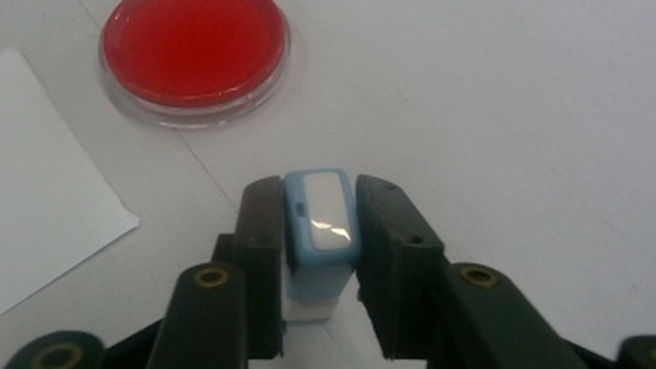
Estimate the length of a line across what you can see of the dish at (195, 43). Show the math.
Actual span ~ 7.6 cm
Edge pixels: (102, 45), (287, 45)
Apparent span = 287 - 102 = 185 px
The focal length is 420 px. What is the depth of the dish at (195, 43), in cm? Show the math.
Distance = focal length * actual span / apparent span = 420 * 7.6 / 185 = 17.3 cm
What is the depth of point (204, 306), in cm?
6.2
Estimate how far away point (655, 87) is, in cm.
18.5
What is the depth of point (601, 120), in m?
0.176
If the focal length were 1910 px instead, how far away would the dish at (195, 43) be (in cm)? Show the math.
Distance = focal length * actual span / apparent span = 1910 * 7.6 / 185 = 78.5 cm
